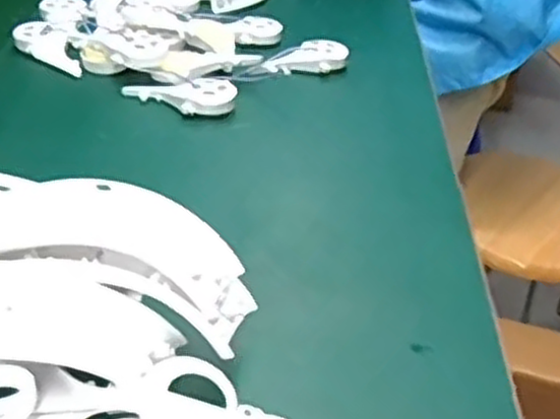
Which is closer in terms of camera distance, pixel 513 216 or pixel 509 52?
pixel 509 52

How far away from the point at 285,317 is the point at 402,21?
0.51m

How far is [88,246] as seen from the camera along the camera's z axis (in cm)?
37.5

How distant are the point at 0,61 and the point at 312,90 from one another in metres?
0.27

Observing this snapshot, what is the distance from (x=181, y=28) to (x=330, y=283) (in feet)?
1.18

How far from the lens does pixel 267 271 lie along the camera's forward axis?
0.47 meters

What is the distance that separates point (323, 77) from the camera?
71.1 cm

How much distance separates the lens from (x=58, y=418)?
0.35 metres

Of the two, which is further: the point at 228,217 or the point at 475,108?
the point at 475,108

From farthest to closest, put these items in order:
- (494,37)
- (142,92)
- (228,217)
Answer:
(494,37) > (142,92) > (228,217)

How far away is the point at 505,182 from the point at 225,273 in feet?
2.94

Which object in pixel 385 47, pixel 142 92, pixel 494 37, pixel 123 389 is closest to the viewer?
pixel 123 389

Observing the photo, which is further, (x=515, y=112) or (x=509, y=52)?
(x=515, y=112)

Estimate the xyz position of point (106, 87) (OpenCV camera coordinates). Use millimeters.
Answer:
(-146, -103, 671)

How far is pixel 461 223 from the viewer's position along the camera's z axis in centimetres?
53.1

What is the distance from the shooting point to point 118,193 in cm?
40.2

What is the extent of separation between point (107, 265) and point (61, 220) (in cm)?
3.8

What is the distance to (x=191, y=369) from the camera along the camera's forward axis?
1.218ft

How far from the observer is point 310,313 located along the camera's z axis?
44.6 cm

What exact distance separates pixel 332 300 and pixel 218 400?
0.12m

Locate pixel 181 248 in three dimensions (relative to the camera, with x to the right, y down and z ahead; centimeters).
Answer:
(-4.8, 1.9, 38.5)

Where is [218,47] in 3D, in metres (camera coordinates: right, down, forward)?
(-0.058, -0.153, 0.742)

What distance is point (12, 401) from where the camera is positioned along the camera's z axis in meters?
0.36
